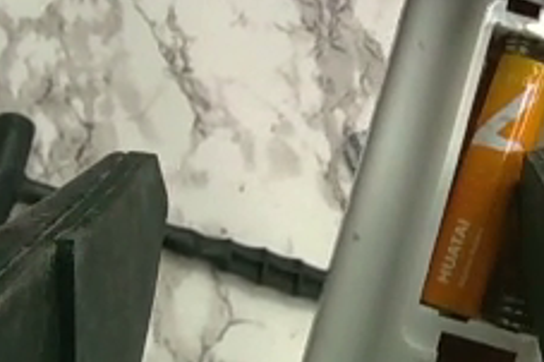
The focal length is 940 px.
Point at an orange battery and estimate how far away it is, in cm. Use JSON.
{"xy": [523, 82], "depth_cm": 15.0}
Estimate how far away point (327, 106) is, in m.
0.611
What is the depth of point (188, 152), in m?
0.529
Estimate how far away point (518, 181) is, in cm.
14.8
